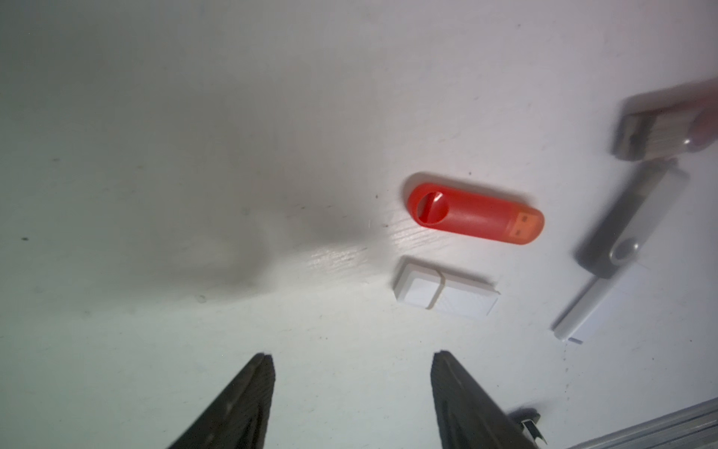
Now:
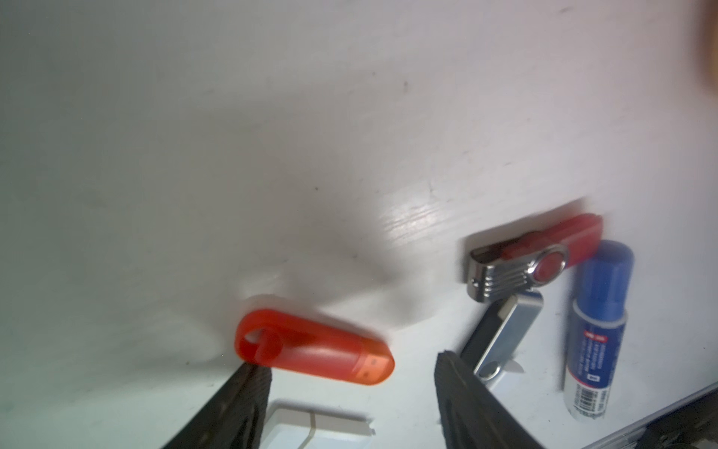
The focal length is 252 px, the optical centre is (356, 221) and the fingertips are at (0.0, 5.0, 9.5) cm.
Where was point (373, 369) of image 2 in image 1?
[525, 226]
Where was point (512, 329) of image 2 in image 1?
[655, 205]
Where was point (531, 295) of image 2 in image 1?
[678, 173]
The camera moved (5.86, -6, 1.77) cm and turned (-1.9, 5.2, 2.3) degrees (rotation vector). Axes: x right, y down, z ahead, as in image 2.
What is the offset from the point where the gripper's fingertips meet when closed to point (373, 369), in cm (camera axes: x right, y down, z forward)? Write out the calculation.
In image 1: (525, 226)
Lens distortion: small
Corrected for the turn = (525, 226) rotated by (1.9, -5.2, -2.3) degrees = (494, 212)
Disparity in y = 212 - 369 = -157 px
Pixels from centre = 212 - 221 = -9 px
Depth = (focal length · move down - pixels from centre · move ahead) / disparity = (252 · (-6) - (-9) · 1.77) / (-157) = (-1512 - (-15.93)) / (-157) = -1496.07 / (-157) = 9.5 cm
Right of the camera ≈ 0.6 cm
Down from the camera ≈ 5.2 cm
From the fingertips = (right, down, depth) - fingertips = (0.6, 5.2, 9.5) - (0.0, 5.0, 9.5) = (0.6, 0.2, 0.0) cm
Is that point where the fingertips would close? yes
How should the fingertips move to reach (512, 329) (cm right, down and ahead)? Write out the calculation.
In image 1: (655, 205)
Lens distortion: small
Corrected for the turn = (655, 205) rotated by (1.9, -5.2, -2.3) degrees = (605, 188)
Disparity in y = 188 - 329 = -141 px
Pixels from centre = 188 - 221 = -33 px
Depth = (focal length · move down - pixels from centre · move ahead) / disparity = (252 · (-6) - (-33) · 1.77) / (-141) = (-1512 - (-58.41)) / (-141) = -1453.59 / (-141) = 10.3 cm
Right of the camera ≈ 6.4 cm
Down from the camera ≈ 4.2 cm
From the fingertips = (right, down, depth) - fingertips = (6.4, 4.2, 10.3) - (0.0, 5.0, 9.5) = (6.4, -0.8, 0.8) cm
Is that point where the fingertips would close? no
